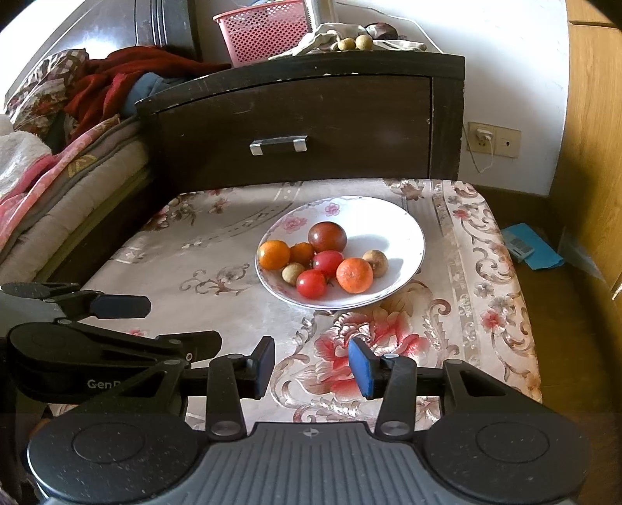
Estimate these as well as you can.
Measuring distance in pixels from the image's bottom edge, which of the drawer handle or the dark red tomato seen at (311, 281) is farther?
Answer: The drawer handle.
For the dark red tomato seen at (311, 281) and the drawer handle to be equally far from the camera by moving only the drawer handle, should the drawer handle go toward the camera or away from the camera?
Answer: Toward the camera.
